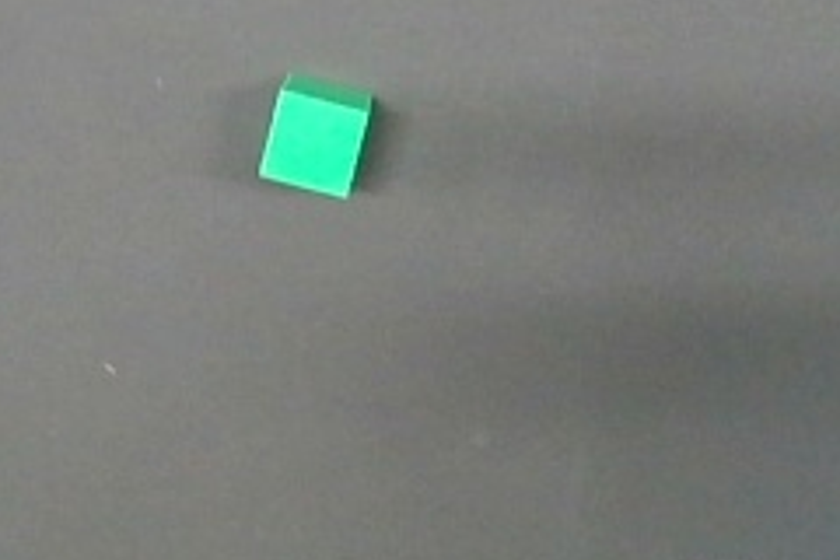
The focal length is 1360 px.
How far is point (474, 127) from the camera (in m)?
0.547
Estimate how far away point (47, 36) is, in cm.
54.5
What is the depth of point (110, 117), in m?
0.551
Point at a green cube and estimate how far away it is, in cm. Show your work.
Position in the image: (320, 124)
Opposite edges: (304, 185), (331, 80)
Span in the image = sqrt((331 - 304)^2 + (185 - 80)^2) = 108 px
Real span: about 4.4 cm
Distance = focal length * real span / span in the image = 1360 * 4.4 / 108 = 55.4 cm
